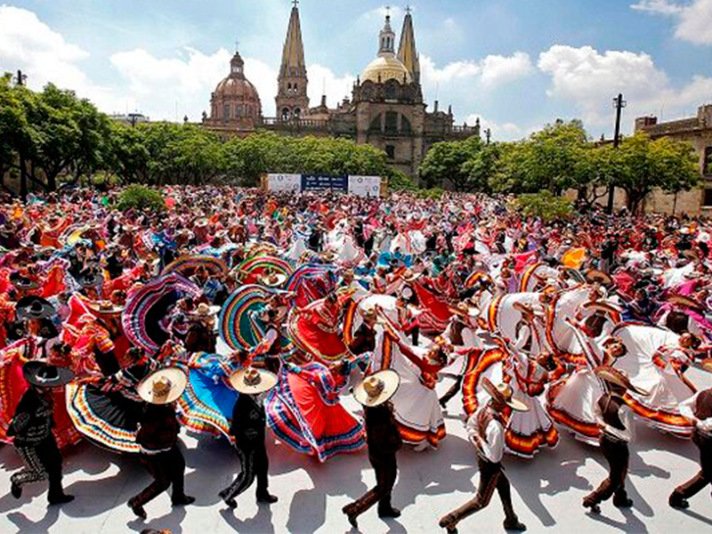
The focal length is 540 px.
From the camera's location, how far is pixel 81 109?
30608 mm

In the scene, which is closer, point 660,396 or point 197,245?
point 660,396

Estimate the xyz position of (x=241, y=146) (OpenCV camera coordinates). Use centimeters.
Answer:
(-1082, -1139, 5068)

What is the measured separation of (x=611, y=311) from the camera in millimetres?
6881

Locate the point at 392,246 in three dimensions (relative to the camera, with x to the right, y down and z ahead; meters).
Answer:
(0.95, -0.56, 14.69)

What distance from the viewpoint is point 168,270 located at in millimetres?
7657

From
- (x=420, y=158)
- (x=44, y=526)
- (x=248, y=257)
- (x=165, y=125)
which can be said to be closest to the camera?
(x=44, y=526)

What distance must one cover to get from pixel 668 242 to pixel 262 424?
48.2ft

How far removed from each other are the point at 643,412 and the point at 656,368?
21.8 inches

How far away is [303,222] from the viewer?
717 inches

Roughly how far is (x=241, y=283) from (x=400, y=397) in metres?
4.42

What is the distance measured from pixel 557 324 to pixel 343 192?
31.7 meters

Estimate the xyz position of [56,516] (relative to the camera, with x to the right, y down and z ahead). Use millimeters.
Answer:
(-2374, 1979, 4167)

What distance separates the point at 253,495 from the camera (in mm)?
4622

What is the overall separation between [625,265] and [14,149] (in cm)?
2513

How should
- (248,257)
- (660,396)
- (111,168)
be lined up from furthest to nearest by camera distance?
1. (111,168)
2. (248,257)
3. (660,396)

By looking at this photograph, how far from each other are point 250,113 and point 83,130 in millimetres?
43927

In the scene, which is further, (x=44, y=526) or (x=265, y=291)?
(x=265, y=291)

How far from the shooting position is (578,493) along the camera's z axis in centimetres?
489

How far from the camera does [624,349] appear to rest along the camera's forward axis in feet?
18.4

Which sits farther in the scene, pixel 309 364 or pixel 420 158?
pixel 420 158

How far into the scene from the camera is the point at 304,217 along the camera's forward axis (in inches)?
803

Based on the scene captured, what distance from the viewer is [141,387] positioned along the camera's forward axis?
13.2ft
